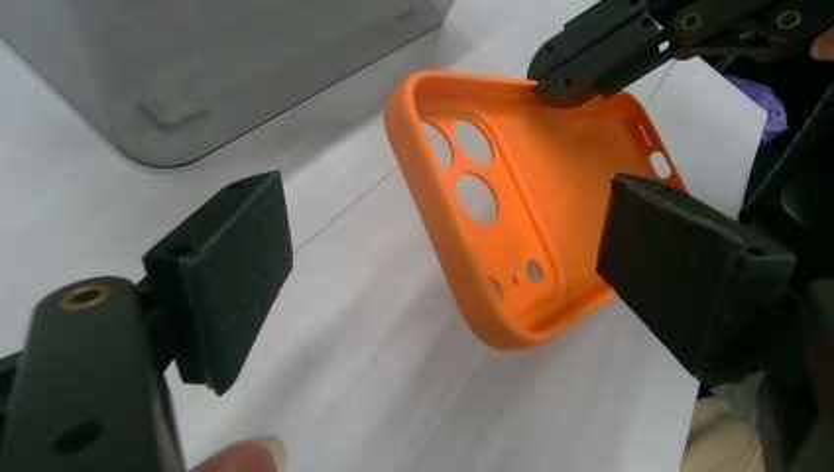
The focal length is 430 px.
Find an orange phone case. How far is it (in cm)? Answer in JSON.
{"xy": [510, 195], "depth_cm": 13.0}
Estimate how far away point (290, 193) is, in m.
0.194
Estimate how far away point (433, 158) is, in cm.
9.9
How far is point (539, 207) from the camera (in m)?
0.134
